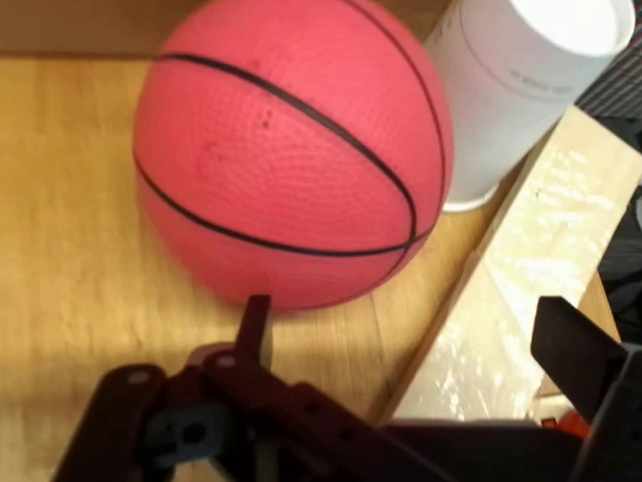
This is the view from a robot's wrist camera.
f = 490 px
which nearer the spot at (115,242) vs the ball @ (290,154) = The ball @ (290,154).
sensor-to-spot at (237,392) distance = 103mm.
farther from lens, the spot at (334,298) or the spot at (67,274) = The spot at (67,274).
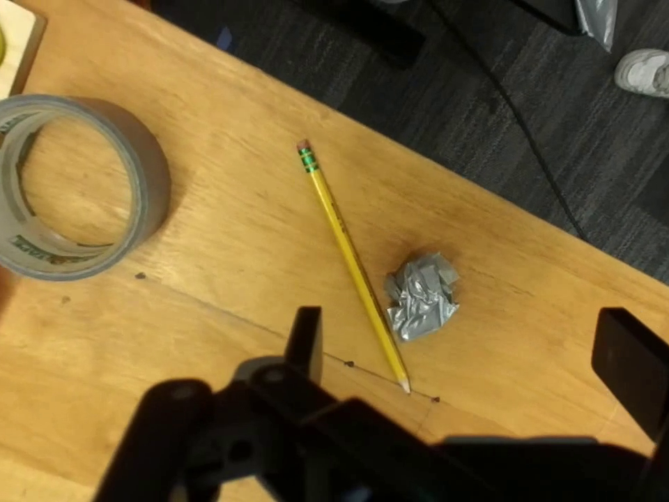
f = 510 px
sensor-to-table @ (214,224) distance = 317mm.
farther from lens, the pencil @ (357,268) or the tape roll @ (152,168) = The pencil.
